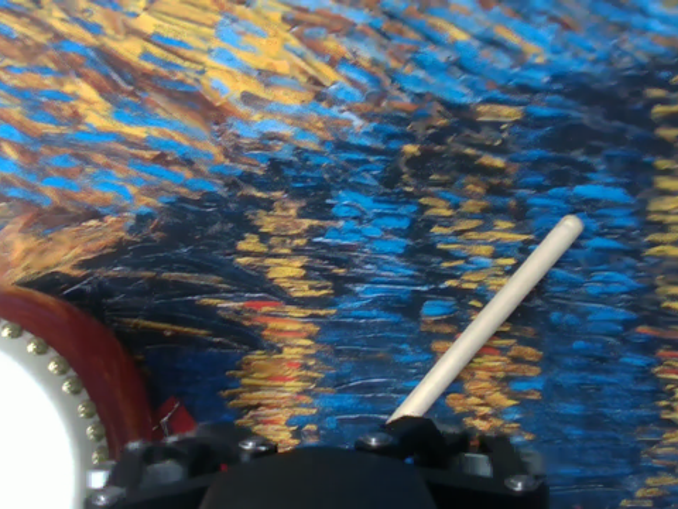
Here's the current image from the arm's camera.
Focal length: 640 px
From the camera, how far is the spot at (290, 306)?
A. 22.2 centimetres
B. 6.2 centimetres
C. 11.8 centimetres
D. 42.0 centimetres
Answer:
D
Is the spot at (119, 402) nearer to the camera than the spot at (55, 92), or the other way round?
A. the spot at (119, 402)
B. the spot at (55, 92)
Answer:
A
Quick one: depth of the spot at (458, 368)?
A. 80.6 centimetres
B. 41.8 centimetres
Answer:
B
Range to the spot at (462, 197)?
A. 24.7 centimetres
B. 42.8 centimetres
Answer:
B
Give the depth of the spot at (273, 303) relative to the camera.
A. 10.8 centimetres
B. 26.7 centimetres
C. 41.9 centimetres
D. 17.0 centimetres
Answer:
C
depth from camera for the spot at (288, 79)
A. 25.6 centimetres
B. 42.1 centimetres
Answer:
B
